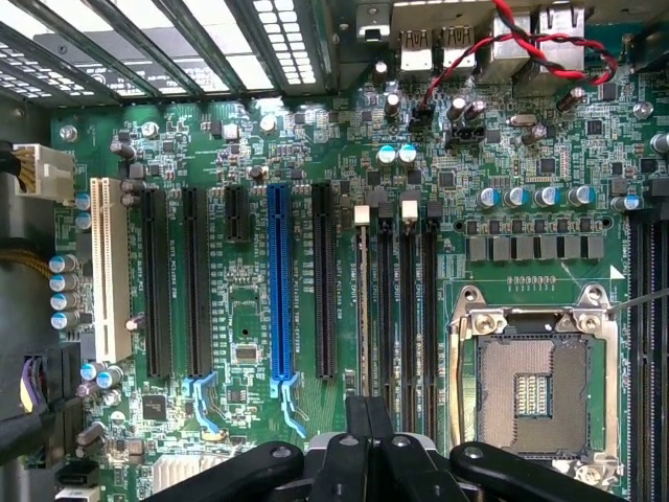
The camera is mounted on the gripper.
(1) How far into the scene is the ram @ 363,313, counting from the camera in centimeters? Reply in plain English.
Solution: Around 19.3 cm.
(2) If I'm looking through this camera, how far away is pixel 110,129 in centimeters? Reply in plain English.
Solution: Around 20.1 cm.
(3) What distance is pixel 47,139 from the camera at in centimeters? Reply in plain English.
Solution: Maybe 20.2 cm.
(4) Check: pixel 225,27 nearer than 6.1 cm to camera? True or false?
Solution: false
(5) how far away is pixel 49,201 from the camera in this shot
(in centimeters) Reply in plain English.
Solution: Around 20.2 cm.
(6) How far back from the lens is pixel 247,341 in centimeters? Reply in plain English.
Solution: Estimated at 20.0 cm.
